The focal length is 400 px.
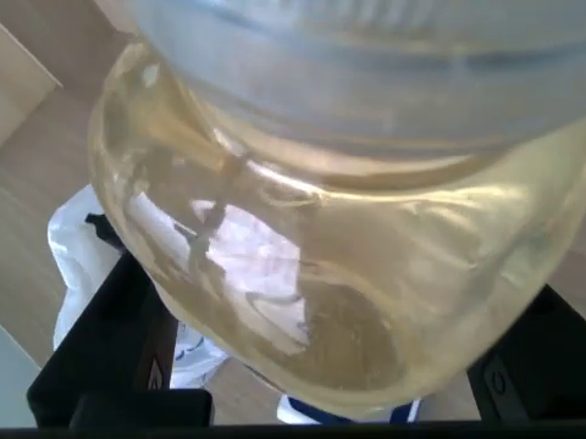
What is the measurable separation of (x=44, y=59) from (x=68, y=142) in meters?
0.146

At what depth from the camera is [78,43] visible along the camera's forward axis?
0.652 metres

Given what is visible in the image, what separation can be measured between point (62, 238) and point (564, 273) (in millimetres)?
485

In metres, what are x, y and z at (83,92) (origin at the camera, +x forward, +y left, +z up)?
(0.669, 0.363, 0.221)

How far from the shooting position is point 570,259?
14.68 inches

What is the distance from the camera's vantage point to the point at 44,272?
1.614 feet

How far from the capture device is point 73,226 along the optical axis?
0.410m

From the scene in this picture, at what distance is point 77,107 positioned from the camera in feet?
2.131

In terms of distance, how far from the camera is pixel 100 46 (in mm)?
684

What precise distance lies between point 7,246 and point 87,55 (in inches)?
14.00

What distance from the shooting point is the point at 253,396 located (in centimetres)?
36.9

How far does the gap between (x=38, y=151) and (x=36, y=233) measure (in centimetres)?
16.4

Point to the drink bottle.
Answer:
[344, 232]

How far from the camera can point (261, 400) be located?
366mm

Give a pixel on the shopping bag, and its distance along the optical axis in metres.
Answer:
(77, 250), 0.411 metres

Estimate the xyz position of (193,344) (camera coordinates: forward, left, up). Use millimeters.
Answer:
(353, 89, -112)
